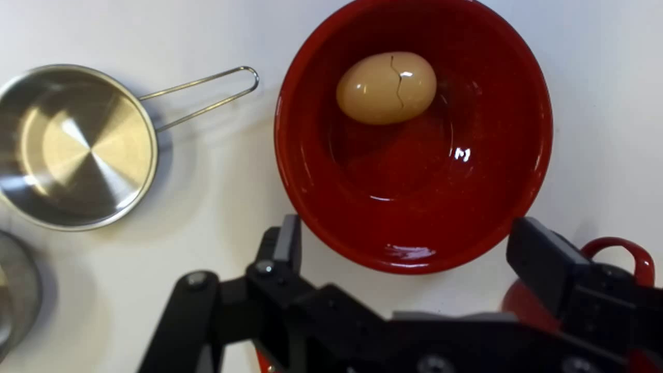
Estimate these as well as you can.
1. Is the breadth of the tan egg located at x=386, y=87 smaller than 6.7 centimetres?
yes
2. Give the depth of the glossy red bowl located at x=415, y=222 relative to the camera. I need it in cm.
24.6 centimetres
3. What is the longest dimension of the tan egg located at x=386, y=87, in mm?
58 millimetres
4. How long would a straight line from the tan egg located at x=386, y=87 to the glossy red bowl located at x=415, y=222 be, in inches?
3.5 inches
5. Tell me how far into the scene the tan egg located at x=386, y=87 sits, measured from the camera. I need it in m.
0.208 metres
